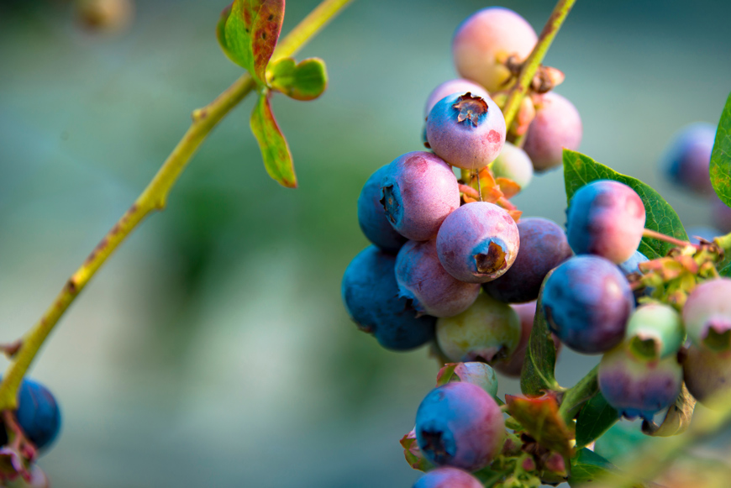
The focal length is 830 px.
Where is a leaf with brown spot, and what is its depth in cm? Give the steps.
Pixel: (272, 143)
Opposite edges: (259, 95), (289, 187)
Size in the image = sqrt((289 - 259)^2 + (187 - 95)^2) = 97 px
True size: about 1.7 cm
Depth = focal length * true size / size in the image = 830 * 1.7 / 97 = 14.5 cm
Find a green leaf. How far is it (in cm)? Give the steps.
Pixel: (539, 356)
Opposite edges: (537, 395), (552, 270)
Size in the image = sqrt((552 - 537)^2 + (395 - 270)^2) = 126 px
True size: about 1.8 cm
Depth = focal length * true size / size in the image = 830 * 1.8 / 126 = 11.9 cm
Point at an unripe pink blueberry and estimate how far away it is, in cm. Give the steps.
Pixel: (418, 194)
Opposite edges: (414, 239), (423, 152)
Size in the image = sqrt((423 - 414)^2 + (239 - 152)^2) = 87 px
True size: about 1.3 cm
Depth = focal length * true size / size in the image = 830 * 1.3 / 87 = 12.4 cm
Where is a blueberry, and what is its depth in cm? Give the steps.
Pixel: (382, 302)
Opposite edges: (353, 259), (412, 348)
Size in the image = sqrt((412 - 353)^2 + (348 - 259)^2) = 107 px
True size: about 1.8 cm
Depth = focal length * true size / size in the image = 830 * 1.8 / 107 = 14.0 cm
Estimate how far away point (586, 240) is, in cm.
10.2
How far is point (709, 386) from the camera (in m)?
0.10
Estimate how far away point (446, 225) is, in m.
0.12
